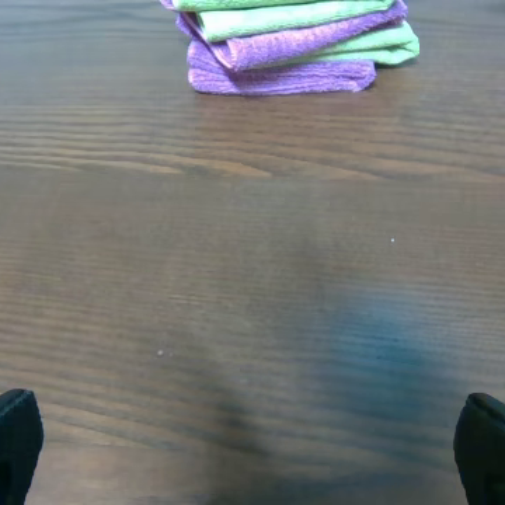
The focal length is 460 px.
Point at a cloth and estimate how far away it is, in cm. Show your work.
Position in the image: (334, 76)
Endpoints: (189, 64), (366, 86)
Size in pixels = √((366 - 189)² + (86 - 64)²) = 178 px
Physical size ≈ 14.1 cm
Distance = focal length × physical size / size in pixels = 460 × 14.1 / 178 = 36.4 cm
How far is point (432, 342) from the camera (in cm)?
22.5
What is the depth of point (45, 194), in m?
0.316
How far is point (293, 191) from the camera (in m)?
0.299
